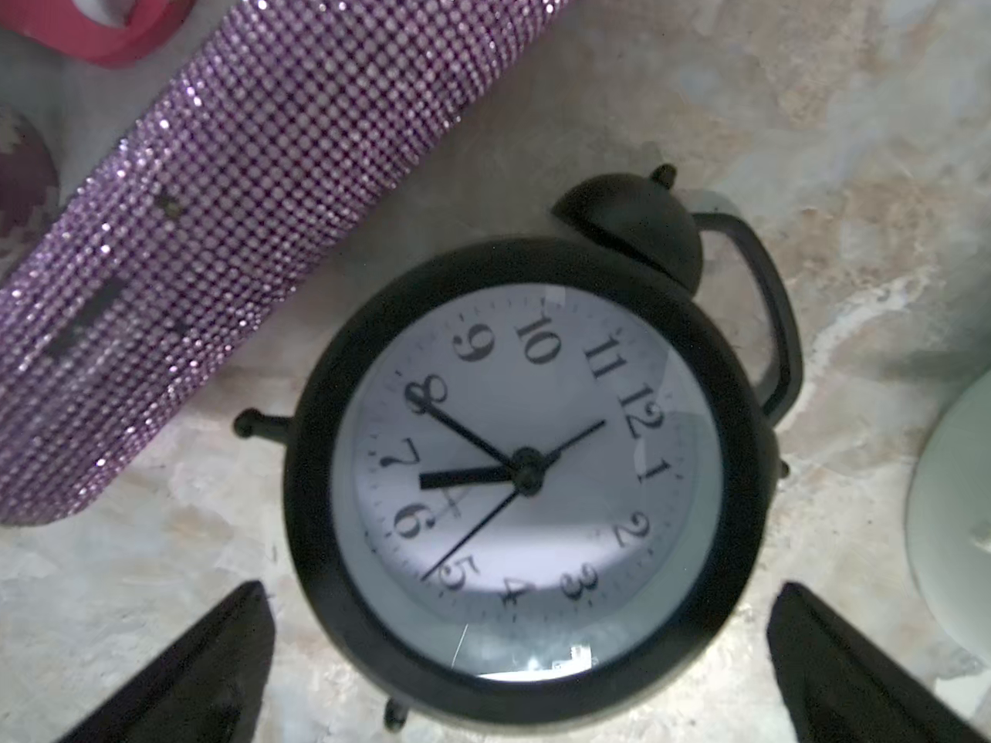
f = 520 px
Input: What horizontal direction, left or right, takes the black clock to the glittery microphone in this picture?
Output: left
Input: To get to the glittery microphone, does the black clock need to travel up or down in the frame?
Output: up
